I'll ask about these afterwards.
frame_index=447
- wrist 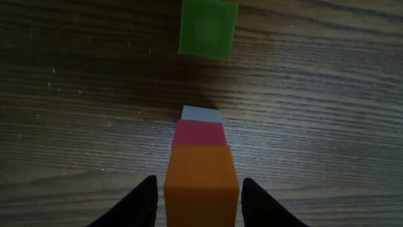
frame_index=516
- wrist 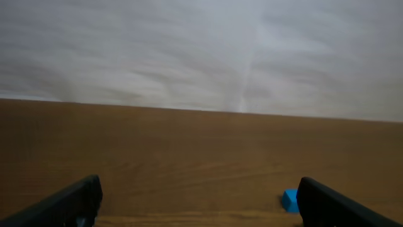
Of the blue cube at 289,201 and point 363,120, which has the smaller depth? The blue cube at 289,201
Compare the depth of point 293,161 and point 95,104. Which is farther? Point 95,104
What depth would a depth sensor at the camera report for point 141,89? 0.629 m
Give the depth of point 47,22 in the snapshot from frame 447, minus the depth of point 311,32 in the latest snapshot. -0.485 m
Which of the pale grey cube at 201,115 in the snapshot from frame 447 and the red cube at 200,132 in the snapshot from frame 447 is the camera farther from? The pale grey cube
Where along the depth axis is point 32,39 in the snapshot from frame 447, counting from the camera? 0.125 m
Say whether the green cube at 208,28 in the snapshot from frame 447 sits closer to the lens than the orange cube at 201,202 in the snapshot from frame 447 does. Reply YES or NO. NO
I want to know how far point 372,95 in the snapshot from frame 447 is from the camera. 0.136 m
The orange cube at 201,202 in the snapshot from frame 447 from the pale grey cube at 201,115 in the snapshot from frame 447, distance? 0.067 m
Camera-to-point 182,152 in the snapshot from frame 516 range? 0.468 m
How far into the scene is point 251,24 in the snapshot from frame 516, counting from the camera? 0.577 m
